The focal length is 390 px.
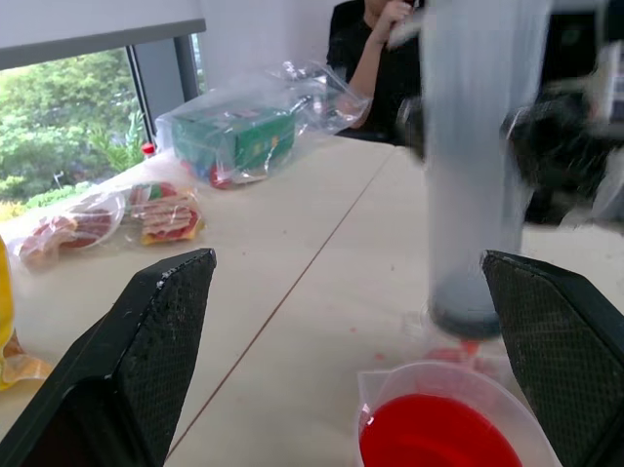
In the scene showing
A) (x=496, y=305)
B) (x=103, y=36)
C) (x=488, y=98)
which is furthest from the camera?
(x=103, y=36)

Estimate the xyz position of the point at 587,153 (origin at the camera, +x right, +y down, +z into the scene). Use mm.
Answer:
(94, -27, 130)

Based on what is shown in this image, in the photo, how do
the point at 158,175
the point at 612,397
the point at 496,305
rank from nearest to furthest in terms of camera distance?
1. the point at 612,397
2. the point at 496,305
3. the point at 158,175

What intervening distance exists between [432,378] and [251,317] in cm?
20.2

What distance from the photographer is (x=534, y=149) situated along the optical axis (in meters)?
0.126

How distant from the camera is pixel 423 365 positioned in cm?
22.1

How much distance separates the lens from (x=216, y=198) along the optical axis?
0.567 m

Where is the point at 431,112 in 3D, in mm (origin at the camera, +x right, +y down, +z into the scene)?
(41, -42, 132)

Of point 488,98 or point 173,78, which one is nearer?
point 488,98

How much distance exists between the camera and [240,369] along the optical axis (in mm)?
331

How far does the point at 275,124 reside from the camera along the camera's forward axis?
63.8cm

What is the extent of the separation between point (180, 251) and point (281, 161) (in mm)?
269

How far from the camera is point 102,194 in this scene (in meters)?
0.489

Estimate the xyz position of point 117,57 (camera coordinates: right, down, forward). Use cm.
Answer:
(-52.8, -48.1, 104.0)

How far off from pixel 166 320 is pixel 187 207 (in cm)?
44.5

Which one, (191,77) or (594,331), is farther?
(191,77)

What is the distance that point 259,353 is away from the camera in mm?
346

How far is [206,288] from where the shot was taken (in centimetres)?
9.5

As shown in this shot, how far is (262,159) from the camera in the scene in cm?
62.1

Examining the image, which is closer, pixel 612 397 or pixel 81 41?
pixel 612 397

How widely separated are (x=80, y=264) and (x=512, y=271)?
470 mm

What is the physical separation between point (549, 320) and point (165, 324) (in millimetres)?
73

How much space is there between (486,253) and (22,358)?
0.368 m
